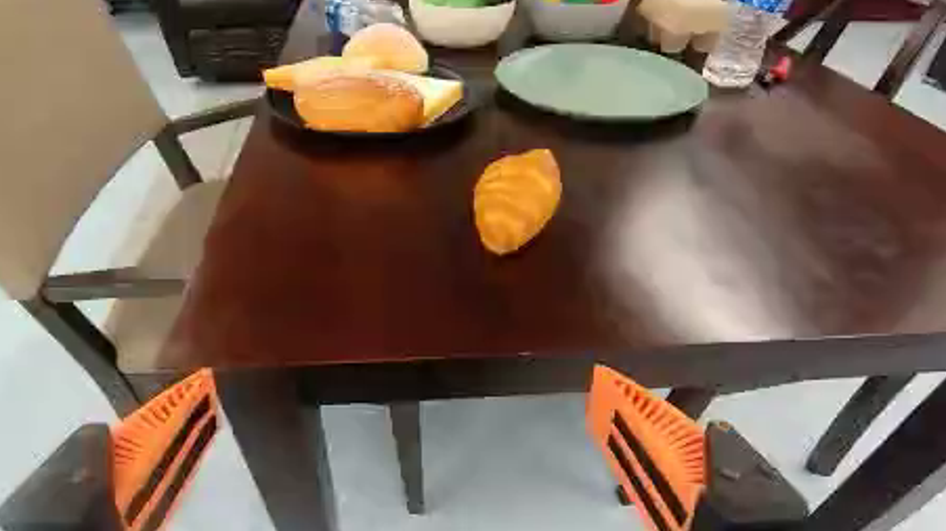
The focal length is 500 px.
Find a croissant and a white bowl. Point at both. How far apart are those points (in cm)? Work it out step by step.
Croissant: pixel (517, 194), depth ≈ 38.1 cm
White bowl: pixel (447, 26), depth ≈ 72.9 cm
Gap across the image ≈ 30.7 cm
Depth gap = 72.9 − 38.1 = 34.8 cm
Total distance = √(gap across the image² + depth gap²) = √(30.7² + 34.8²) = 46.4 cm
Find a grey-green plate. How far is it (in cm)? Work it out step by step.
Pixel: (573, 78)
Opposite edges: (500, 82), (703, 82)
Size in pixels = 703 − 500 = 203 px
Actual size ≈ 24.9 cm
Distance from the camera = focal length × actual size / size in pixels = 500 × 24.9 / 203 = 61.3 cm
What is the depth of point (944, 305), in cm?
33.8
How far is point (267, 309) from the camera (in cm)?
33.8
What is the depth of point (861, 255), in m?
0.38
